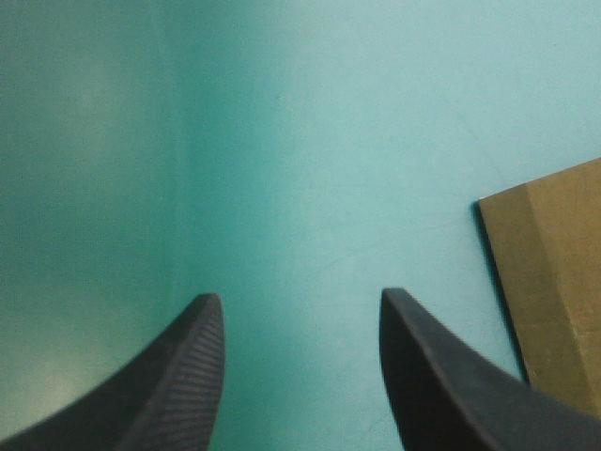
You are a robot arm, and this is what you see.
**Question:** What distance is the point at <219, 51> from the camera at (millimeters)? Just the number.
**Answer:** 344

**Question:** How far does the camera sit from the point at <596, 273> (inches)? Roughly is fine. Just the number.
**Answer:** 10

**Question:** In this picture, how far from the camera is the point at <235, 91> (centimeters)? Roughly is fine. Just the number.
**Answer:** 34

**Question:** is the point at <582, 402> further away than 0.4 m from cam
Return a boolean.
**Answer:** False

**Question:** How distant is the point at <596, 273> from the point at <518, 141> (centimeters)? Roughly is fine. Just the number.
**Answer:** 12

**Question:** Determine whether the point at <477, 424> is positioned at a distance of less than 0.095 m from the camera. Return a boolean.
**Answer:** True

